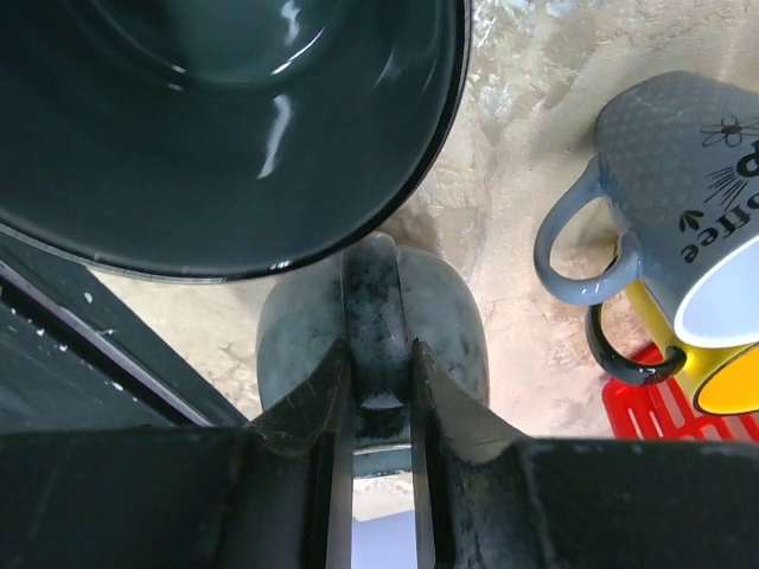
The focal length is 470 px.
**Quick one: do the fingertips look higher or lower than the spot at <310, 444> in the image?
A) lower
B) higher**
B)

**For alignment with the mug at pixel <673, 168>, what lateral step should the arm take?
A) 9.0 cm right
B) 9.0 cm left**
A)

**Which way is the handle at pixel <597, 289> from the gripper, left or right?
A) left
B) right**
B)

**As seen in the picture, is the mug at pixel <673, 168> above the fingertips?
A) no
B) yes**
B)

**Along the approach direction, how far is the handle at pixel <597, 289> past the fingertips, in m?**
0.018 m

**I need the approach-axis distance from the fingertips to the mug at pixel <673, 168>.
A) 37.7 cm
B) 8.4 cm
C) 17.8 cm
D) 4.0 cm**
D)

